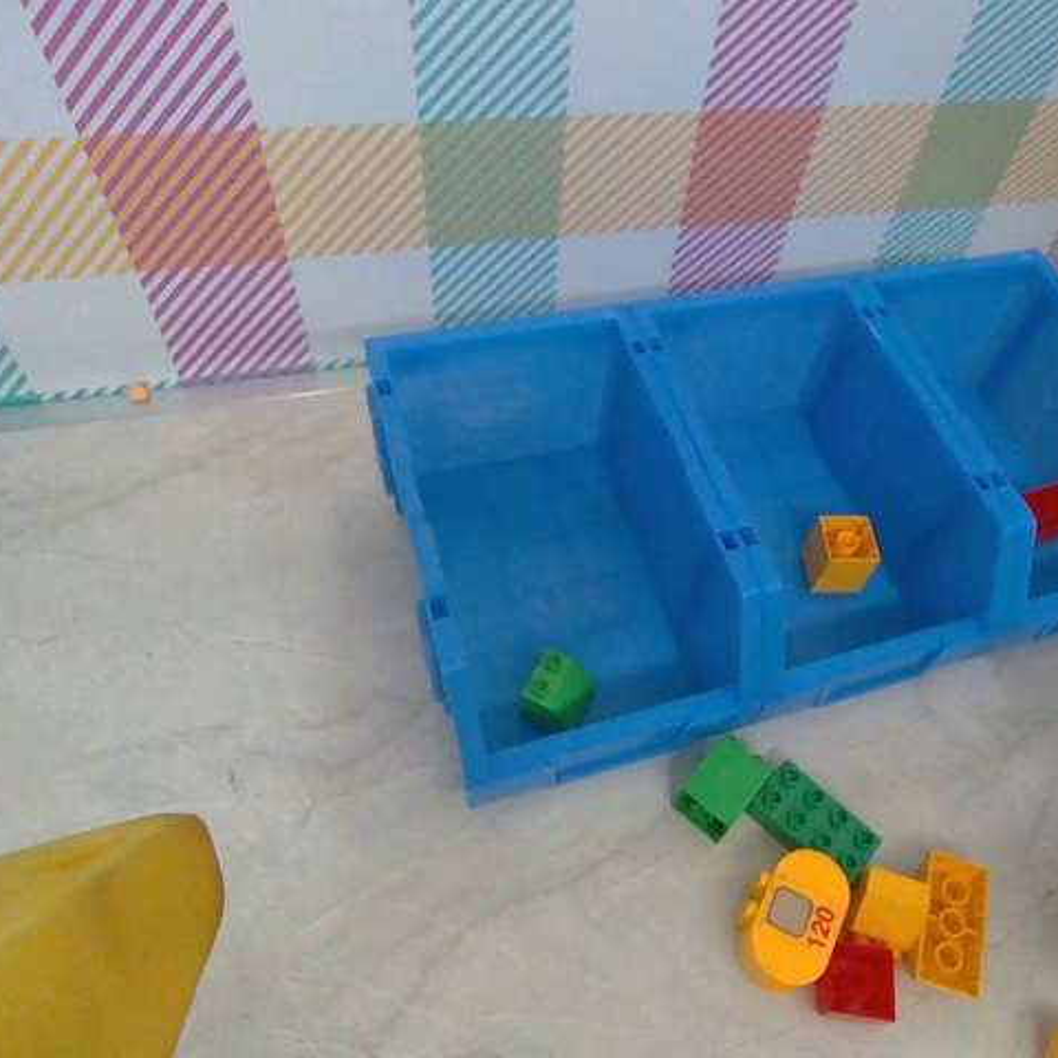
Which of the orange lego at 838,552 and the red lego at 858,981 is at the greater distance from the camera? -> The orange lego
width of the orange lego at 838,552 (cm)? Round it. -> 5 cm
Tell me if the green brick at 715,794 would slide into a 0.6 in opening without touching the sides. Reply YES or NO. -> NO
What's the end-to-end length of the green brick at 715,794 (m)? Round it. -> 0.05 m
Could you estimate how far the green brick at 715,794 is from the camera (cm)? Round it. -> 44 cm
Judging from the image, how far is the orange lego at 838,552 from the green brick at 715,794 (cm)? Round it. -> 17 cm
